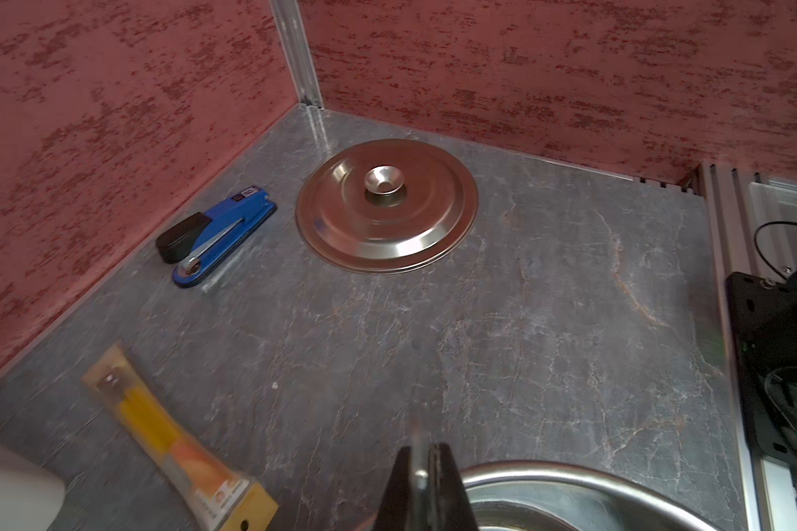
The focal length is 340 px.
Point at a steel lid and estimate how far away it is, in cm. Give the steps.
Pixel: (416, 229)
Endpoints: (296, 206), (478, 206)
Size in the image = 478 − 296 = 182 px
Real size ≈ 26.3 cm
Depth = focal length × real size / size in the image = 340 × 26.3 / 182 = 49.1 cm
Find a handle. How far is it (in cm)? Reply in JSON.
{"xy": [420, 474], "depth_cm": 8.4}
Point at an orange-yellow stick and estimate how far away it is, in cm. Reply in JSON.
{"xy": [174, 450], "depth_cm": 30.2}
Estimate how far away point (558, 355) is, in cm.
36.3
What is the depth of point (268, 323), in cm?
39.1
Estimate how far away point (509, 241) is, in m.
0.46
